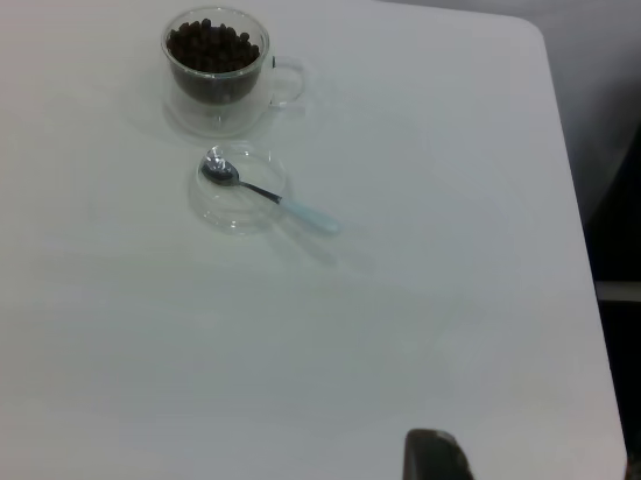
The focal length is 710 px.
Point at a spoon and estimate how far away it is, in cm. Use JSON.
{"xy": [217, 169], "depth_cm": 59.4}
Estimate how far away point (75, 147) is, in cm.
60.0
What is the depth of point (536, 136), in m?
0.643
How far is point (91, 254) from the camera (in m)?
0.545
